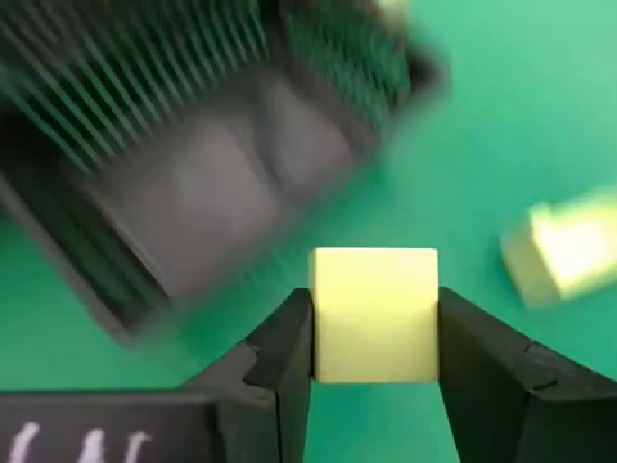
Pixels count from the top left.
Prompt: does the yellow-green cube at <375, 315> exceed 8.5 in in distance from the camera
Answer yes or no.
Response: No

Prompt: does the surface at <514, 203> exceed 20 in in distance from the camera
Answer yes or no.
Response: No

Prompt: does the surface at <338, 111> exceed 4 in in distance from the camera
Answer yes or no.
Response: Yes

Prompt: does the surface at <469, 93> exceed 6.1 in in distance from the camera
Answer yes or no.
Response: Yes

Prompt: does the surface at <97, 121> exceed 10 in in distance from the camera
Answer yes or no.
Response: No

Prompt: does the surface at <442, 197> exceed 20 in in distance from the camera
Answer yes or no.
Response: No

